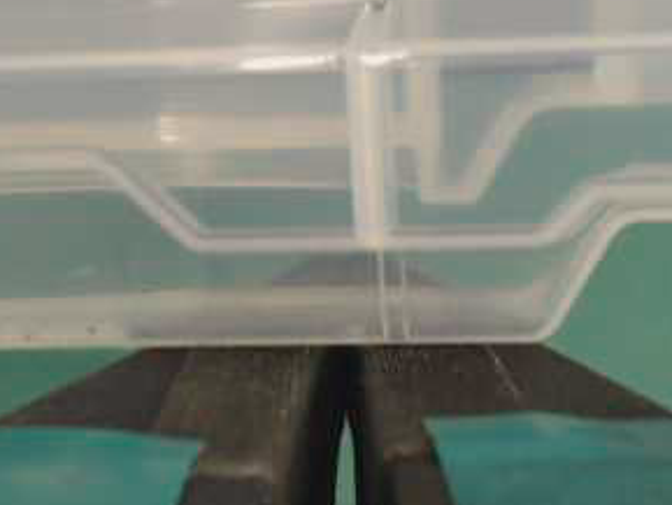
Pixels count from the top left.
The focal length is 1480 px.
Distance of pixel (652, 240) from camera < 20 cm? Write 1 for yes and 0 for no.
0
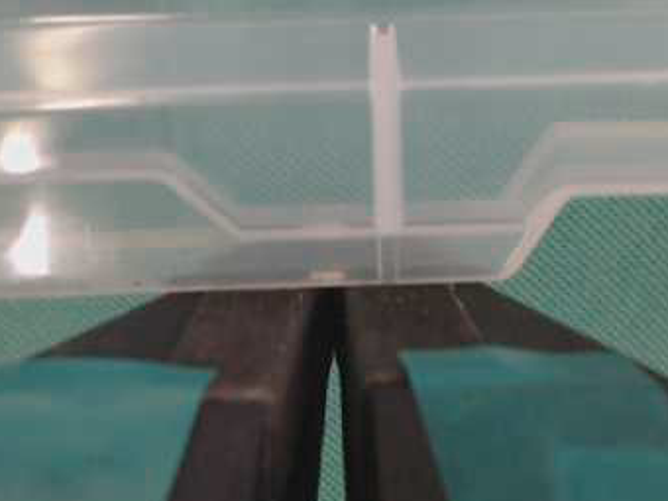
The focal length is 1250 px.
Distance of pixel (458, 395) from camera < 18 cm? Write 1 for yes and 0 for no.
1
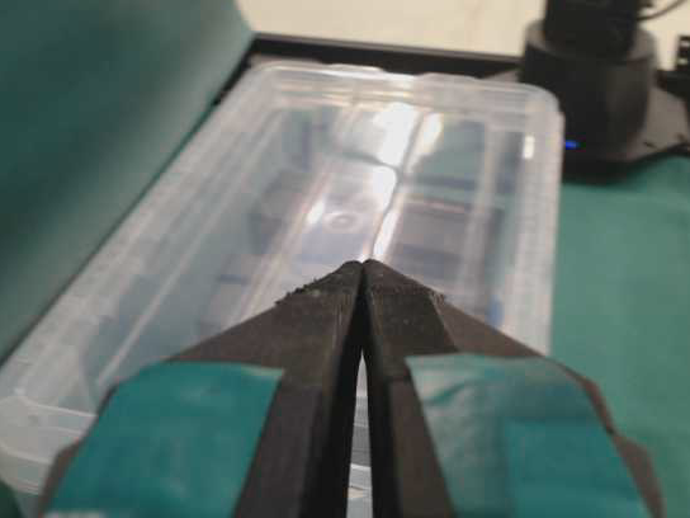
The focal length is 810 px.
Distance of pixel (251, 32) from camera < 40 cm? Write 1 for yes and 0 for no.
0
